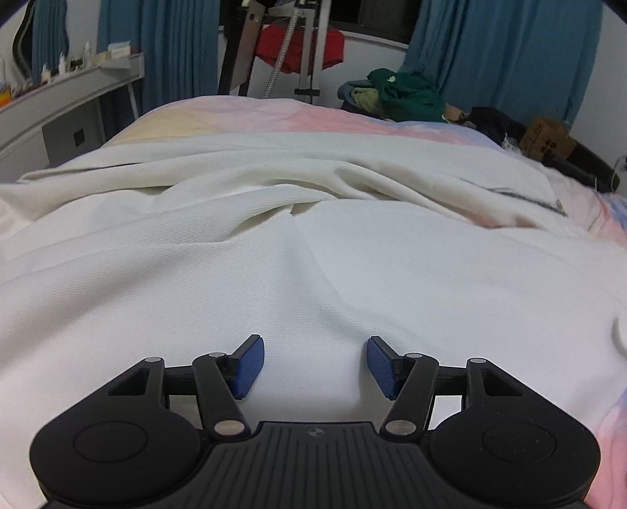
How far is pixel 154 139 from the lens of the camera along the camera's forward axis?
14.38 inches

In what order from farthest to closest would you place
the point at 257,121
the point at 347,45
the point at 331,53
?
the point at 347,45
the point at 331,53
the point at 257,121

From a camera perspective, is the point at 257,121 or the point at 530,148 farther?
the point at 530,148

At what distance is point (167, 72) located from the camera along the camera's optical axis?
1280mm

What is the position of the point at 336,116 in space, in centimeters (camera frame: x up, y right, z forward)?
(30.2, 4.0, 50.4)

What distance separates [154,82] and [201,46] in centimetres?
37.0

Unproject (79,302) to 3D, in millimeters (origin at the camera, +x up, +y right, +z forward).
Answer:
(-17, -135, 126)

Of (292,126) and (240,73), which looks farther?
(240,73)

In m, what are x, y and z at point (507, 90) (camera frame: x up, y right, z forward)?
(1.176, 1.228, 1.295)

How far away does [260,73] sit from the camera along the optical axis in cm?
133.6

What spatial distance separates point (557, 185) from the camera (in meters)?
0.556

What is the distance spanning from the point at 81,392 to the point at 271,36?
4.568 feet

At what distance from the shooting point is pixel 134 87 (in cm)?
125.7

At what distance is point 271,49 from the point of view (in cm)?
100.6

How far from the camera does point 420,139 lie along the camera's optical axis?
0.494 m

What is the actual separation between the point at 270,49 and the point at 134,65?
83.8cm

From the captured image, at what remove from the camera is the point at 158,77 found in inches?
50.66

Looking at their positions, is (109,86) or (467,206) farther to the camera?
(109,86)

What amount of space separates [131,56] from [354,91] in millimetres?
1262

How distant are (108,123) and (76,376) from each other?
2.087 m

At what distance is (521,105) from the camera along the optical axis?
1.348 meters

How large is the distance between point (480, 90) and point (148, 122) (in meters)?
1.844

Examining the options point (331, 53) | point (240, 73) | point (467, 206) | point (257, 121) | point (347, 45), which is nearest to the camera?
point (467, 206)
